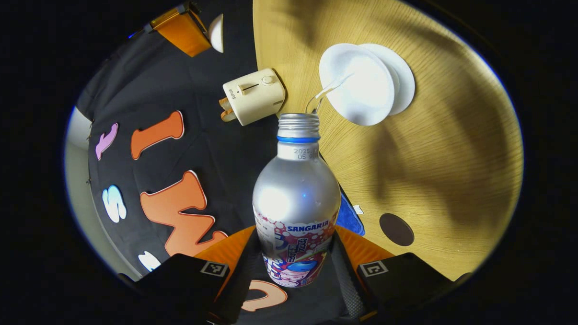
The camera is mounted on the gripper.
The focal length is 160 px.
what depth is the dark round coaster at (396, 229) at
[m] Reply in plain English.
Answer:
The estimated depth of the dark round coaster at (396, 229) from the camera is 0.216 m.
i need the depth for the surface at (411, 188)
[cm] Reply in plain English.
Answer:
The estimated depth of the surface at (411, 188) from the camera is 16.0 cm.
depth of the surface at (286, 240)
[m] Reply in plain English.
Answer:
The surface at (286, 240) lies at roughly 0.091 m from the camera.
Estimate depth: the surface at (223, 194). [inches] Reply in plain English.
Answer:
The surface at (223, 194) is at a depth of 18.9 in.
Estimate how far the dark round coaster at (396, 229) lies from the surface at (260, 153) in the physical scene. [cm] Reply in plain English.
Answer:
The estimated distance from the dark round coaster at (396, 229) to the surface at (260, 153) is 49.1 cm.
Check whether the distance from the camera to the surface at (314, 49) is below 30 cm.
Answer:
Yes.
